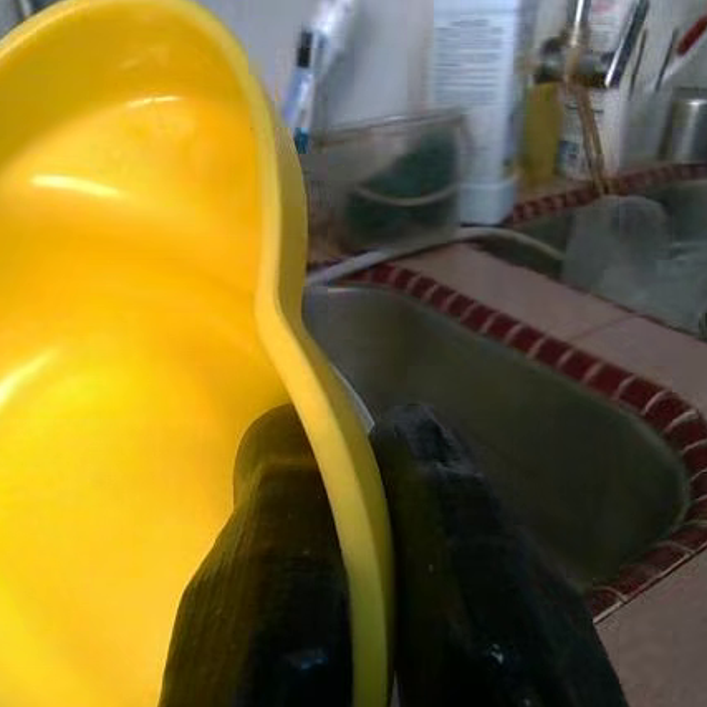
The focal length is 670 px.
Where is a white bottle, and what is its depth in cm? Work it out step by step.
Position in the image: (484, 32)
Endpoints: (428, 103), (520, 110)
Size in pixels = √((520 − 428)² + (110 − 103)²) = 92 px
Actual size ≈ 7.3 cm
Distance = focal length × actual size / size in pixels = 670 × 7.3 / 92 = 53.2 cm
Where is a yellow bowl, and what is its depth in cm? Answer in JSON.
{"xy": [38, 317], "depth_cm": 13.6}
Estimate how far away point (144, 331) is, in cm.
13.2
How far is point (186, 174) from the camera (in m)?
0.115
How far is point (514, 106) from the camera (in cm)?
52.3
